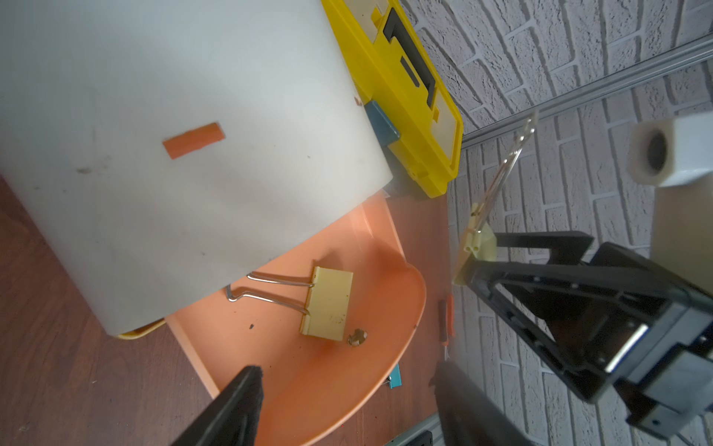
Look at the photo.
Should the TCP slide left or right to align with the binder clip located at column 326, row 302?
left

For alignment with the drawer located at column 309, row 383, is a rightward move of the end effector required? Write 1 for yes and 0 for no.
0

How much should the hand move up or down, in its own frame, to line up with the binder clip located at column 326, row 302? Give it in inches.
down: 2.1 in

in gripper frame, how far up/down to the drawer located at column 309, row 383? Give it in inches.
down: 3.2 in

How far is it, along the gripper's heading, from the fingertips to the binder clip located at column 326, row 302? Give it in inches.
~3.6 in

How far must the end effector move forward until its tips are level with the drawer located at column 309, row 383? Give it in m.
~0.048 m

